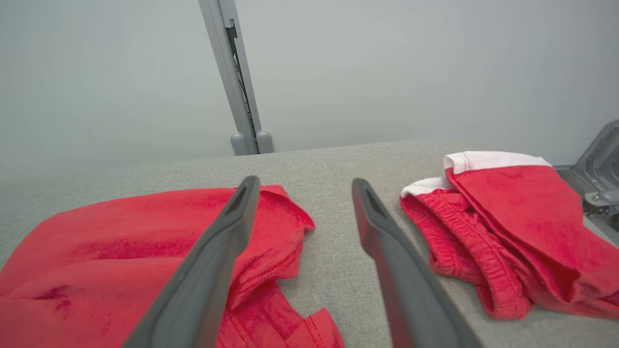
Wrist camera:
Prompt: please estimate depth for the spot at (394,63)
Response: 523 millimetres.

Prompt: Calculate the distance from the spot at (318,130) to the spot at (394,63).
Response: 236 millimetres.

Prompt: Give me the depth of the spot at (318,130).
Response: 628 millimetres.

